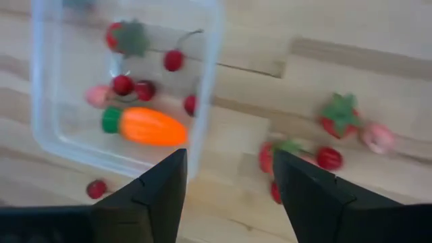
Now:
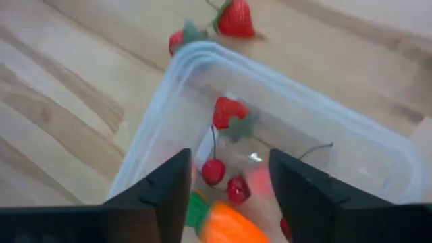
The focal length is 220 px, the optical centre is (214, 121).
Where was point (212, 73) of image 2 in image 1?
[99, 7]
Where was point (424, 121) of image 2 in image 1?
out of view
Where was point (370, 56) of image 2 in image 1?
out of view
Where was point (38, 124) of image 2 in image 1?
out of view
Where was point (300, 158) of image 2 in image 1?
[186, 51]
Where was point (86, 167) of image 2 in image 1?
[35, 126]
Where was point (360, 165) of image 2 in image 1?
[229, 38]
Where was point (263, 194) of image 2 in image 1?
[170, 92]
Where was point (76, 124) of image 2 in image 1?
[13, 93]
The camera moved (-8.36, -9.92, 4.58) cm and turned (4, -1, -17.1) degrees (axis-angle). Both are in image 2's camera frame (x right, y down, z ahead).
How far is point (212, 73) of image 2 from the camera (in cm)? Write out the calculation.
Same point in image 1: (99, 7)
Lens distortion: small
Without the rotation = (99, 7) rotated by (-4, 1, 17.1) degrees = (142, 0)
Shift in y = 0 - 73 = -73 px
Pixels from centre = 0 - 121 = -121 px
Depth = (focal length * move down - pixels from centre * move ahead) / shift = (220 * (-9.92) - (-121) * 4.58) / (-73) = (-2182.4 - (-554.18)) / (-73) = -1628.22 / (-73) = 22.3 cm
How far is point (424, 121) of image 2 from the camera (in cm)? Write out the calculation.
Same point in image 1: out of view, so can't triangulate
Estimated depth: about 17.8 cm
